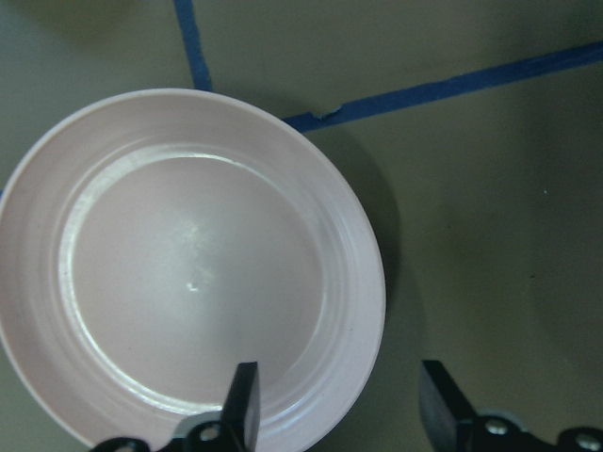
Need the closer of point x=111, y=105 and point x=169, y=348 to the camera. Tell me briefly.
That would be point x=111, y=105.
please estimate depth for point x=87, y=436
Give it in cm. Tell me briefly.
24.9 cm or so.
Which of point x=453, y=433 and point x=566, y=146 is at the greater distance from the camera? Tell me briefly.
The farther one is point x=566, y=146.
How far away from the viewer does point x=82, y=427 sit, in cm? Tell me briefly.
Somewhere near 25.1 cm.
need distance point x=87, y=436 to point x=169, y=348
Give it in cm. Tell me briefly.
The distance is about 6.4 cm.
